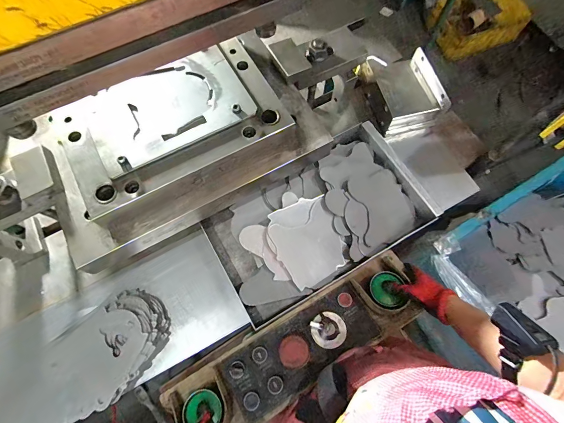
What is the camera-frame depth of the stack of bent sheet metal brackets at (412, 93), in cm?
69.9
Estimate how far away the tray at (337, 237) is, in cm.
59.4
